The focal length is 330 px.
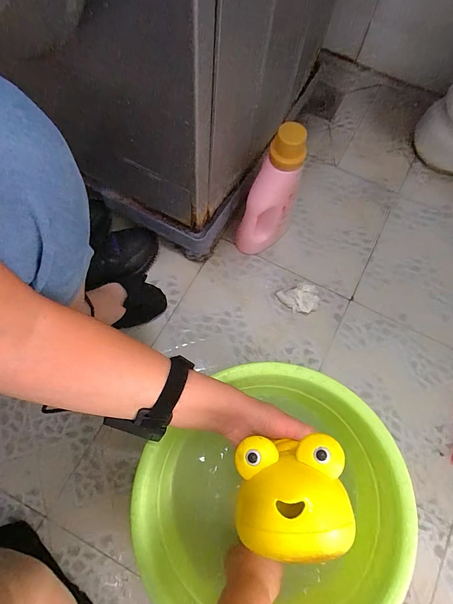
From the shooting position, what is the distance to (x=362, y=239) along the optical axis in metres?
0.729

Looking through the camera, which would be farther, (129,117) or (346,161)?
(346,161)

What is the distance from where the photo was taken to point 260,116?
26.46 inches

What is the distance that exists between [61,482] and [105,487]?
0.248ft

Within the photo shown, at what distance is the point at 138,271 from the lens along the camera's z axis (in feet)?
2.105

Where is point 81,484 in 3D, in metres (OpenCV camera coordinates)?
(-0.246, 0.311, 0.518)

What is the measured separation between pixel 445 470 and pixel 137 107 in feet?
2.397

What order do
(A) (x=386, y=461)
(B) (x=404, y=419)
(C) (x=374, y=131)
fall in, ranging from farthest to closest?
(C) (x=374, y=131)
(B) (x=404, y=419)
(A) (x=386, y=461)

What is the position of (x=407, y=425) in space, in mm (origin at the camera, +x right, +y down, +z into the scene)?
(329, 230, 575)

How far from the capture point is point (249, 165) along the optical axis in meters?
0.657

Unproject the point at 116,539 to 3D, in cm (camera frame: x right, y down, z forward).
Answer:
(-17.9, 38.7, 48.8)

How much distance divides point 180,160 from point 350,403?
412 millimetres

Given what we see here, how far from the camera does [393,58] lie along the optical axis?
3.858ft

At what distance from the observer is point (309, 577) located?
1.410 ft

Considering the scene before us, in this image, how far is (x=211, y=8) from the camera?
31.0cm

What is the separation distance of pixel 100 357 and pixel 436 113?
36.13 inches

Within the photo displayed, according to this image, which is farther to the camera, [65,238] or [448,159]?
[448,159]

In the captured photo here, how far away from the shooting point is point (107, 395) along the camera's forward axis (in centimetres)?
28.7

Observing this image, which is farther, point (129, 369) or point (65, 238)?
point (129, 369)

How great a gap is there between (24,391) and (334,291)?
57.6 centimetres

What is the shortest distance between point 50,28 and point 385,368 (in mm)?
690

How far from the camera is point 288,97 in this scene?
74.7 centimetres

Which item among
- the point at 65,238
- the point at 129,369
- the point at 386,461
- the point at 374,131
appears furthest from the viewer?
the point at 374,131
